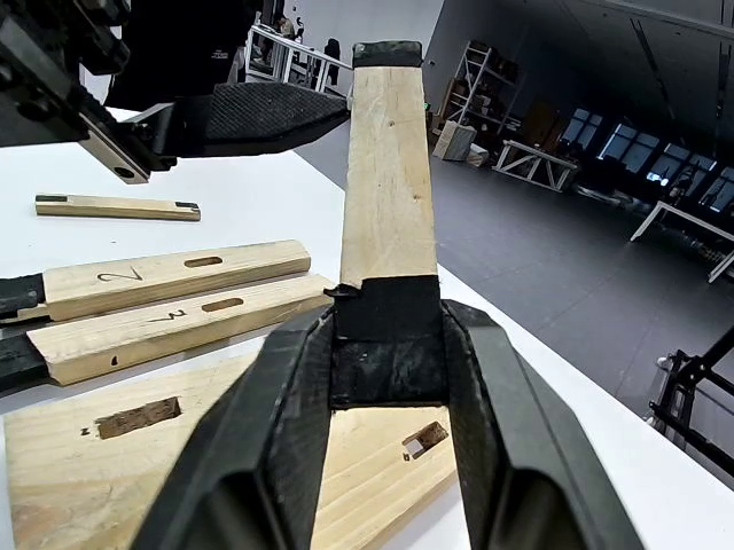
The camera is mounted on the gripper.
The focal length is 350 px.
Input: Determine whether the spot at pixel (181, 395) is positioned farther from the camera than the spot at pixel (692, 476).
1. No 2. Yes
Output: 1. No
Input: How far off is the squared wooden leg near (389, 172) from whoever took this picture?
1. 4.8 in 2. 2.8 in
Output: 1. 4.8 in
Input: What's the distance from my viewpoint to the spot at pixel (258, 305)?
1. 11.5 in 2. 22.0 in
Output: 1. 11.5 in
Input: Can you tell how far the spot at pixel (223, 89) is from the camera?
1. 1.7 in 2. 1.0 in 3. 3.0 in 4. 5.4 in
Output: 4. 5.4 in
